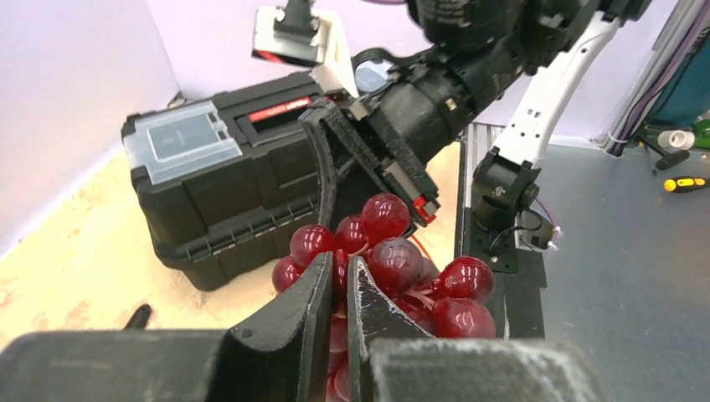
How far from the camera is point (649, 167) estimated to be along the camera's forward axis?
70.9 cm

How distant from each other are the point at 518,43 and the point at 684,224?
600 millimetres

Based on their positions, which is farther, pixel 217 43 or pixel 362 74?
pixel 217 43

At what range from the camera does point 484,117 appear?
31.67 inches

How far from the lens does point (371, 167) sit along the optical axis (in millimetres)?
223

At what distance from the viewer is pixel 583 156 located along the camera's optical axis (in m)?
0.735

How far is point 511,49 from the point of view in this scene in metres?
0.232

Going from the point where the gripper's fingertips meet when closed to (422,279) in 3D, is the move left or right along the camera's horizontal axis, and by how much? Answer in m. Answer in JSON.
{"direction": "right", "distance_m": 0.032}

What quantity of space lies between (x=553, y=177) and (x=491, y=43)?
0.556 m

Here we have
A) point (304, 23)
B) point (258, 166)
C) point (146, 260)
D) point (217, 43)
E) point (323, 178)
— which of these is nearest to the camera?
point (304, 23)

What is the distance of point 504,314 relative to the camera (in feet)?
1.639

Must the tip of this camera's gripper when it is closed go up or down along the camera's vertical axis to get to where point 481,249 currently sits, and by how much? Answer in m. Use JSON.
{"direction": "down", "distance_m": 0.049}

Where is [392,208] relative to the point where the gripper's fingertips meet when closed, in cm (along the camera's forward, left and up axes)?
(0.2, -2.1, 2.2)

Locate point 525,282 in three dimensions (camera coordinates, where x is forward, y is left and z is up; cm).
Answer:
(53.3, -24.6, -11.9)

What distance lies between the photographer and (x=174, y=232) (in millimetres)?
423

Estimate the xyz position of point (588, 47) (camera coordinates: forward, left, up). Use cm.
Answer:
(42.0, -26.9, 18.3)

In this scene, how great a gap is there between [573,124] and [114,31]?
0.970 meters

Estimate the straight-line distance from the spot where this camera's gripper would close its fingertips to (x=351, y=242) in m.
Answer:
0.010

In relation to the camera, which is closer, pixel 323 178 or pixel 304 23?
pixel 304 23

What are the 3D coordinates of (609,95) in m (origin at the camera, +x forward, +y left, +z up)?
(0.701, -0.489, 0.211)

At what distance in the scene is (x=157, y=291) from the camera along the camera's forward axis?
533 millimetres

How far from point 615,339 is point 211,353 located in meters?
0.592

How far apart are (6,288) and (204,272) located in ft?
1.063

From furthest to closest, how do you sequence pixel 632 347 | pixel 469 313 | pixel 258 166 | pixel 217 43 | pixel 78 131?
pixel 217 43, pixel 78 131, pixel 632 347, pixel 258 166, pixel 469 313

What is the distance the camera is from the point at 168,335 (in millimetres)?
33

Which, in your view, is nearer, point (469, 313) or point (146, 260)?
point (469, 313)

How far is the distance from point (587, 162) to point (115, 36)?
99.2cm
